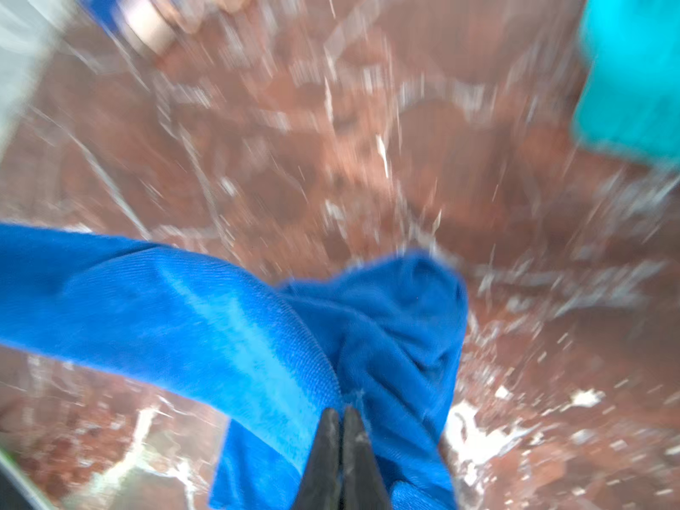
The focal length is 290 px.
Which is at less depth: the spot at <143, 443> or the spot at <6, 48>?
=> the spot at <143, 443>
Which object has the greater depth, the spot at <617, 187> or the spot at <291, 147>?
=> the spot at <291, 147>
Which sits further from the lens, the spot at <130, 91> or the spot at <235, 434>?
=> the spot at <130, 91>
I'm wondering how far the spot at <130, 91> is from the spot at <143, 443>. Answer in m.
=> approximately 0.364 metres
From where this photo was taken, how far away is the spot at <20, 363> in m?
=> approximately 0.320 metres
